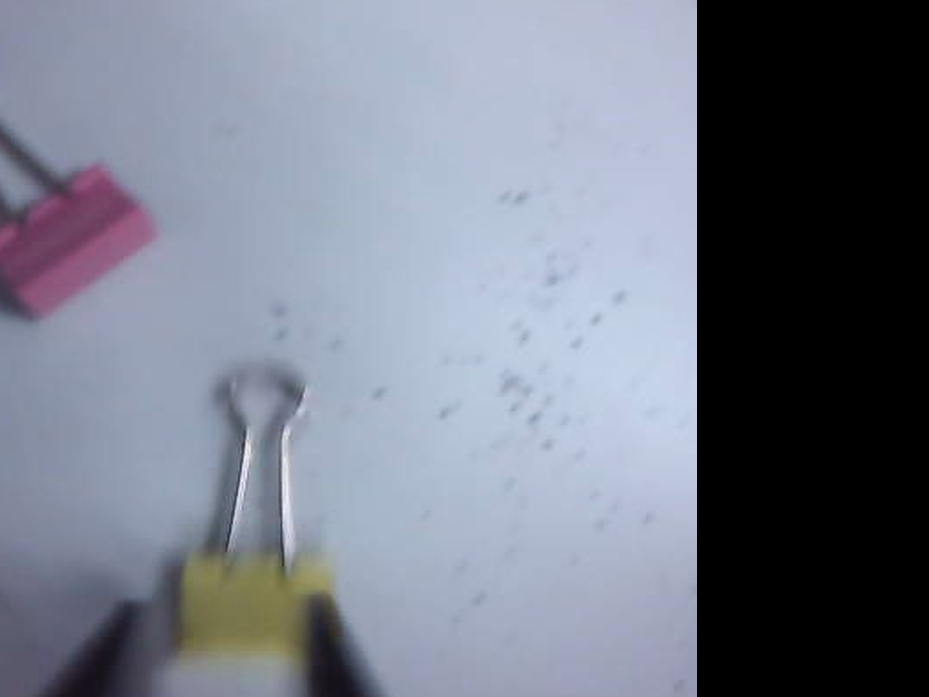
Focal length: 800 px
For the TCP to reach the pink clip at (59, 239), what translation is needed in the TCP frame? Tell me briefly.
It's 3.3 cm to the left, 2.3 cm up and 5.8 cm forward.
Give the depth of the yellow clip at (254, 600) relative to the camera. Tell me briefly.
Somewhere near 13.1 cm.
